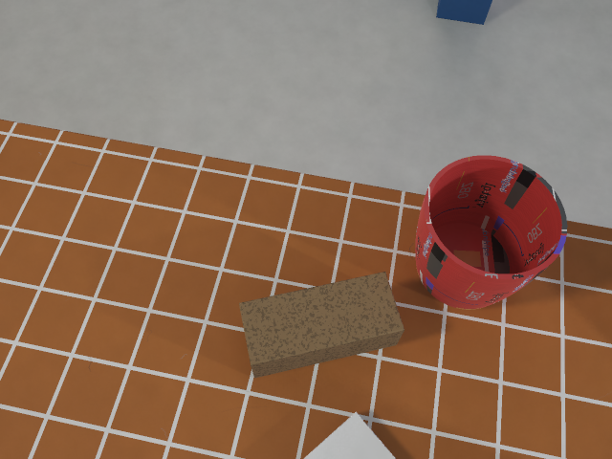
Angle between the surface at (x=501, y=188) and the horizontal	85°
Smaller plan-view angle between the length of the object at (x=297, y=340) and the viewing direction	75°
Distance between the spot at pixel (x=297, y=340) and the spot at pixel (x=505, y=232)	16.9 centimetres
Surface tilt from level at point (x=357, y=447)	0°
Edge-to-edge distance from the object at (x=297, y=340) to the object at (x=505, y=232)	2.5 centimetres
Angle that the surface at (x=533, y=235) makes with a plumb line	6°
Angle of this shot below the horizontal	62°
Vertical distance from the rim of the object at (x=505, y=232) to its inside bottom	7.0 centimetres
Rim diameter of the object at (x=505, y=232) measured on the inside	7.9 centimetres
